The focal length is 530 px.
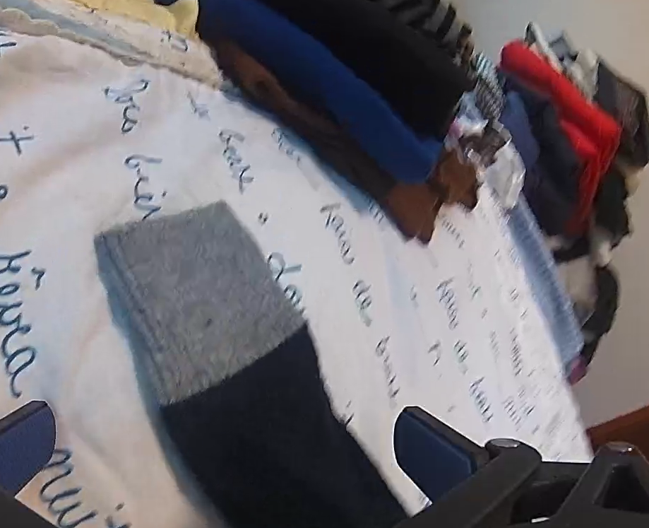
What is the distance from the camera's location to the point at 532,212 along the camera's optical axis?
1711 mm

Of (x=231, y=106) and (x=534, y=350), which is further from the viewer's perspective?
(x=534, y=350)

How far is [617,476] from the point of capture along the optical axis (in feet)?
0.260

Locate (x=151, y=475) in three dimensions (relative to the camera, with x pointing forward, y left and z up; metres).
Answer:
(0.160, 0.056, -0.071)

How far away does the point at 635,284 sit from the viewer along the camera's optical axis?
7.119 ft

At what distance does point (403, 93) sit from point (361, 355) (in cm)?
18.2

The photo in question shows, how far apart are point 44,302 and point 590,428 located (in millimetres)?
2729

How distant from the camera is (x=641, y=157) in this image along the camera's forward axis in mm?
1743

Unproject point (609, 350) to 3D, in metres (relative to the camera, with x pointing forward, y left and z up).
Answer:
(2.263, -1.403, -0.393)

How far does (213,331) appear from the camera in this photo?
209 millimetres

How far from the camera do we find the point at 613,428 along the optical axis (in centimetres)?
223.4

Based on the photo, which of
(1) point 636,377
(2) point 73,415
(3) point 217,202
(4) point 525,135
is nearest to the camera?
(2) point 73,415

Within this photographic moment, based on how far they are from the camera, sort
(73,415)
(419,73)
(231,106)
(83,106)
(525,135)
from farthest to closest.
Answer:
(525,135) > (419,73) > (231,106) > (83,106) > (73,415)

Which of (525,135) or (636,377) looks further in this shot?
(636,377)

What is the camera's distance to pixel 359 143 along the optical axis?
1.136 feet

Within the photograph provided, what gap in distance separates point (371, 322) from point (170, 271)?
0.147 meters

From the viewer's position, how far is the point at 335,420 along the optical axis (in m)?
0.242

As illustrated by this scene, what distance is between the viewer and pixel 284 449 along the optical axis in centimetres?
20.1

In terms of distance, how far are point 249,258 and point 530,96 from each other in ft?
5.699

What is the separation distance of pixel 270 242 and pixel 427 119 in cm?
17.1

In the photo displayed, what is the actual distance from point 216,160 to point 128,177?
64 millimetres

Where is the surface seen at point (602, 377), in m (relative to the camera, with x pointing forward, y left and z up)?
(2.296, -1.394, -0.524)

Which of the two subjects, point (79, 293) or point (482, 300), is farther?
point (482, 300)
